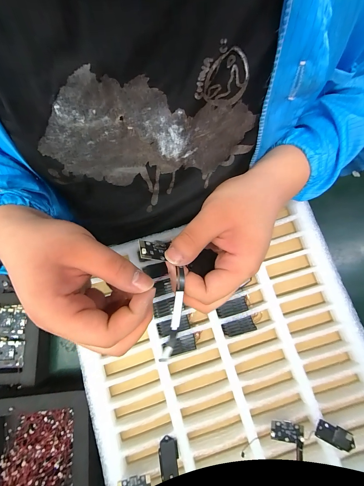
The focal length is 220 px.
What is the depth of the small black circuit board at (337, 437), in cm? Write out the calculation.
Opposite edges: (316, 426), (355, 446)
Real size ≈ 5.0 cm
Size in the image = √((355 − 316)² + (446 − 426)²) = 44 px
Distance = focal length × real size ÷ size in the image = 220 × 5.0 ÷ 44 = 25.0 cm
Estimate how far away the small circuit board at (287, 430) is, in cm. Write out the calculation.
Opposite edges: (270, 429), (303, 434)
Real size ≈ 3.8 cm
Size in the image = √((303 − 270)² + (434 − 429)²) = 33 px
Distance = focal length × real size ÷ size in the image = 220 × 3.8 ÷ 33 = 25.3 cm
